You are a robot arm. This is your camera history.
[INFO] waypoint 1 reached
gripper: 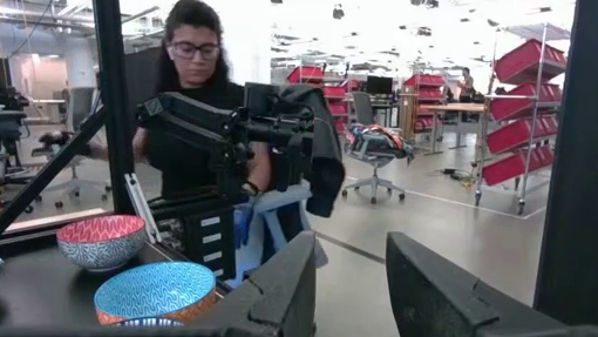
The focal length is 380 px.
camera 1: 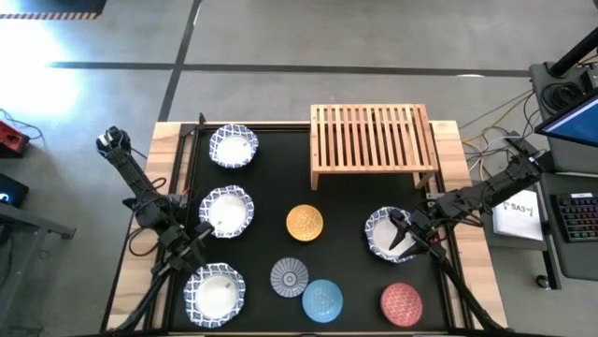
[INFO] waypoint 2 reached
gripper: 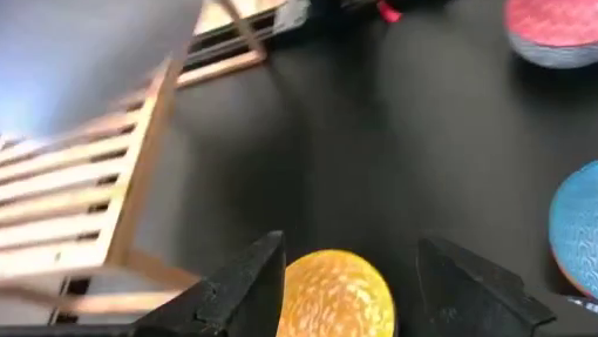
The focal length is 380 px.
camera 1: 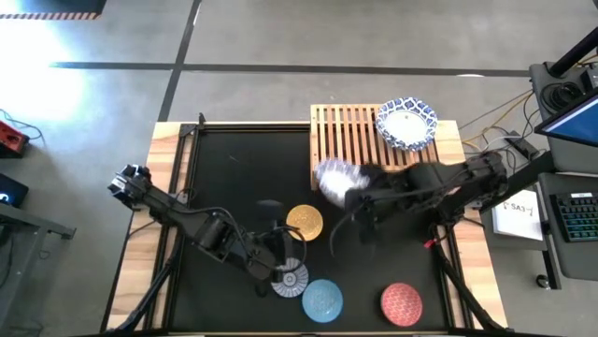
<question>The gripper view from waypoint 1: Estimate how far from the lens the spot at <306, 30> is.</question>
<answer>16.9 feet</answer>
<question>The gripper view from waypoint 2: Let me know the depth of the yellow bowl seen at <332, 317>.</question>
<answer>1.2 feet</answer>
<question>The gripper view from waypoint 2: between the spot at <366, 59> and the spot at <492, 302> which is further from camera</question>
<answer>The spot at <366, 59></answer>
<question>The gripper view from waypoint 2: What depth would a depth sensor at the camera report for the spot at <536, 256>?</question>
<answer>1.0 feet</answer>
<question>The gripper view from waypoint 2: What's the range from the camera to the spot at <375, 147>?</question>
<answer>1.4 feet</answer>
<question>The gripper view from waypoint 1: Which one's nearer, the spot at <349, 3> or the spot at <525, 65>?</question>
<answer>The spot at <525, 65></answer>
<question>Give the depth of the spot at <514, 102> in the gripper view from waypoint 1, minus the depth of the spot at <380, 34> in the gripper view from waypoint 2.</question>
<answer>9.9 feet</answer>
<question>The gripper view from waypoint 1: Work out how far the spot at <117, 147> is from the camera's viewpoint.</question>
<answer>2.4 feet</answer>
